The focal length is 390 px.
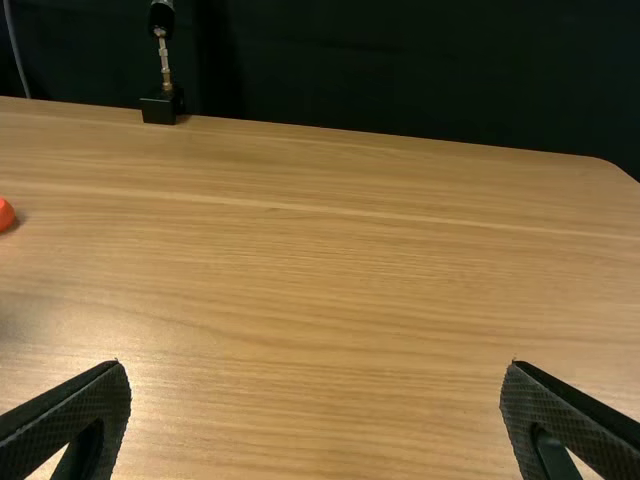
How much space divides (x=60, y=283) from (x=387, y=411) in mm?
260

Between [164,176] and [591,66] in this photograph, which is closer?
[164,176]

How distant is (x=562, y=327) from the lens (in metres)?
0.312

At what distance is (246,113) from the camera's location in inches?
28.30

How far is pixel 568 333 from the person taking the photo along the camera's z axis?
1.010ft

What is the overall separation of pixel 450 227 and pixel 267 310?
0.226 m

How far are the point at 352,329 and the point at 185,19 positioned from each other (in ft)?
1.984

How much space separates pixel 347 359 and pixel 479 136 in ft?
1.958

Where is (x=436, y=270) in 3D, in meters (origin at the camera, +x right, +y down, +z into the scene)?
(0.112, 0.026, 0.354)

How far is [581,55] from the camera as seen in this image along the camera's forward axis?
62.4 cm

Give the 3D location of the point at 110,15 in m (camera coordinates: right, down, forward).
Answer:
(-0.340, -0.380, 0.643)

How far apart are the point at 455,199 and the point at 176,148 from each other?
0.355 m

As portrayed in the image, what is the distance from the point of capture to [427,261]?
0.364m

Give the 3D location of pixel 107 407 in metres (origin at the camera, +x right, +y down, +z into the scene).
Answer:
(-0.046, 0.037, 0.086)

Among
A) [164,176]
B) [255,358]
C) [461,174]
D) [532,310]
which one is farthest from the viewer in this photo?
[461,174]

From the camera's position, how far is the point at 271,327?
0.285 meters

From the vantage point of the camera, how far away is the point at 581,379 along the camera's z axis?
0.273 metres

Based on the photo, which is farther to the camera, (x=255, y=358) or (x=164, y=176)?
(x=164, y=176)

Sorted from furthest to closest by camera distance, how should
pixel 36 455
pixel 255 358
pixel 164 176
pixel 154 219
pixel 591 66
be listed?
pixel 591 66 > pixel 164 176 > pixel 154 219 > pixel 255 358 > pixel 36 455

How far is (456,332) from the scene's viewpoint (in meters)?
0.297

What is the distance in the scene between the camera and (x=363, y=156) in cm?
53.3

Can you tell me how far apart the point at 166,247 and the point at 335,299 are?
0.157 meters

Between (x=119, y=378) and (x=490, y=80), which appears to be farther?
(x=490, y=80)
